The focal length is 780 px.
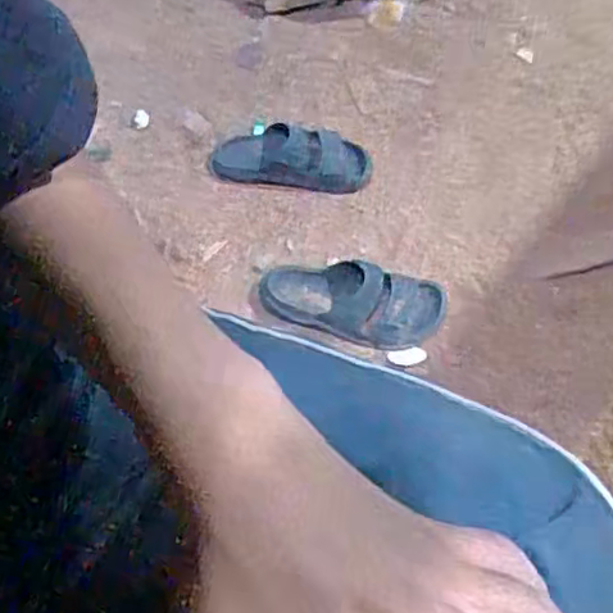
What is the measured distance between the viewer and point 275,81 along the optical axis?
4.722ft

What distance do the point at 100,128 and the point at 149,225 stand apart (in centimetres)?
19.2

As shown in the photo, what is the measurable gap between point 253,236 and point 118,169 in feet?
0.851

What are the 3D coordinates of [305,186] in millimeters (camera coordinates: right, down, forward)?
(-2, -204, 1297)

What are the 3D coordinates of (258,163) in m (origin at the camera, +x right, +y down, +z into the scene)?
(-0.082, -0.245, 1.300)

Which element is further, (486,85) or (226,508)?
(486,85)

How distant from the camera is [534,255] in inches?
47.99

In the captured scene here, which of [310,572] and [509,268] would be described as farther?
[509,268]

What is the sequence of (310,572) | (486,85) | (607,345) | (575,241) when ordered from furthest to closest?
(486,85), (575,241), (607,345), (310,572)

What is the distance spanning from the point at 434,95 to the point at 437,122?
54mm

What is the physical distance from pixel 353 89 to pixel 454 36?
0.755 ft

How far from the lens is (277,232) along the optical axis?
126.5 cm

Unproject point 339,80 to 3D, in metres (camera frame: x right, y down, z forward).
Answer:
(0.059, -0.415, 1.394)

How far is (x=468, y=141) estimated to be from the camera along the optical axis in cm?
134.0

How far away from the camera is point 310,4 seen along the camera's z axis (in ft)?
4.770

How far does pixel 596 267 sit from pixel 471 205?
0.733 ft

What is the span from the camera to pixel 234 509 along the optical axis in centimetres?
26.3

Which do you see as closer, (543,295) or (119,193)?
(543,295)

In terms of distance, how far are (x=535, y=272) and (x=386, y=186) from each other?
28.1 centimetres

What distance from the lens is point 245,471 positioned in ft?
0.876

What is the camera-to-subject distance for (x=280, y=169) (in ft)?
4.256

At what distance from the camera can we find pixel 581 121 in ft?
4.356

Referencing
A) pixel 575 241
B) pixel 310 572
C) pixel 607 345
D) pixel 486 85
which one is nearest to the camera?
pixel 310 572
